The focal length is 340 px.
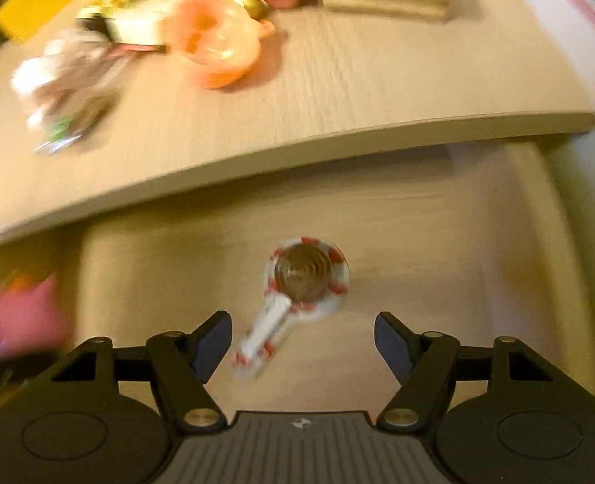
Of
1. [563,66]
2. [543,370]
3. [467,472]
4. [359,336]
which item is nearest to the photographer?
[467,472]

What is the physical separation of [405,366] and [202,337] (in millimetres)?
66

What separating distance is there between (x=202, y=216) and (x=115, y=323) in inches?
4.10

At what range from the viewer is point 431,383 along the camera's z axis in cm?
6.8

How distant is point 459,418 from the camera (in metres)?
0.053

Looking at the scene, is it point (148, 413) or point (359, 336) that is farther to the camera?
point (359, 336)

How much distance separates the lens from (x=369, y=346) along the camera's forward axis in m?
0.194

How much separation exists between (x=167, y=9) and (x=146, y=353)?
17.7cm

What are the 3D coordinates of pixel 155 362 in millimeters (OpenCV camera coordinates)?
(-36, 30, 77)

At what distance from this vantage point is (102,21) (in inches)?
6.49

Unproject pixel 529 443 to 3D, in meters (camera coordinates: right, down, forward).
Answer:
(0.041, 0.035, 0.042)

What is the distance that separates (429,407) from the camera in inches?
2.33

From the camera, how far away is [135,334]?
8.61 inches

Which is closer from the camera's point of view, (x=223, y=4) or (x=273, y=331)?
(x=223, y=4)

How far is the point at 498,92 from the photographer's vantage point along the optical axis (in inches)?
4.45

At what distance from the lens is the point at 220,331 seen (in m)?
0.119

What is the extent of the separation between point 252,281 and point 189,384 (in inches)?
5.90

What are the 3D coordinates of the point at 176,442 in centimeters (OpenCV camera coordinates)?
(-2.1, 3.5, 5.0)

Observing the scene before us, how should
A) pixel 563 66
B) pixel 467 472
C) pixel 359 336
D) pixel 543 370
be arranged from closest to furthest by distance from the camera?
pixel 467 472
pixel 543 370
pixel 563 66
pixel 359 336

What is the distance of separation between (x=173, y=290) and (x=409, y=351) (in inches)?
6.84

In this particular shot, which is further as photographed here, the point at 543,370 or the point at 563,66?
the point at 563,66

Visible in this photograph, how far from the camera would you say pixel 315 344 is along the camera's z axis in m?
0.200

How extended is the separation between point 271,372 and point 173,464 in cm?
16.1
